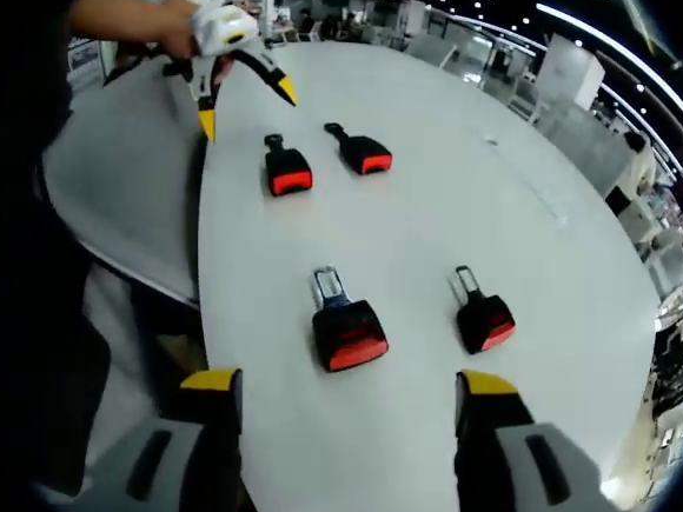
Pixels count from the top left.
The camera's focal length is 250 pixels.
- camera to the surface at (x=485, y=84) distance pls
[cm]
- approximately 291.2 cm
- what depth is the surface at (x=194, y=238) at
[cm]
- approximately 25.5 cm
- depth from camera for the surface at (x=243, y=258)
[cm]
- approximately 22.3 cm
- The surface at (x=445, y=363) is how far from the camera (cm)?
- approximately 18.6 cm
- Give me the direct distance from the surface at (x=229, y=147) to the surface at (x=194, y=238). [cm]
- approximately 16.6 cm
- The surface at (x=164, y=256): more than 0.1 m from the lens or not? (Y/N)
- Y
